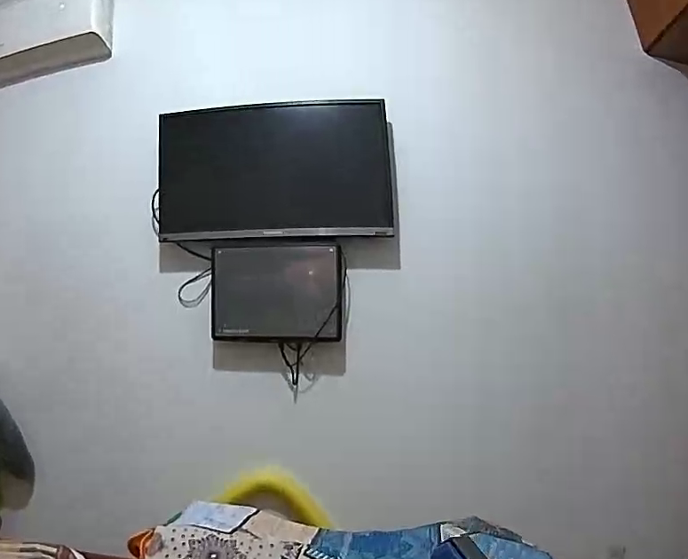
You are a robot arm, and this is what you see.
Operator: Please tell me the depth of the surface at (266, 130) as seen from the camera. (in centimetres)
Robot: 170.0 cm
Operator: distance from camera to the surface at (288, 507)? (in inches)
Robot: 63.7 in
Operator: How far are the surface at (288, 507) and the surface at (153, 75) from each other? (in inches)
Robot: 61.2 in
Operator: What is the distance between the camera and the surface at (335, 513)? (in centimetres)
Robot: 164.2 cm
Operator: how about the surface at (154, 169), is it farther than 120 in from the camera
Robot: no
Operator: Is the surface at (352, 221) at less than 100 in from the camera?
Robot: yes
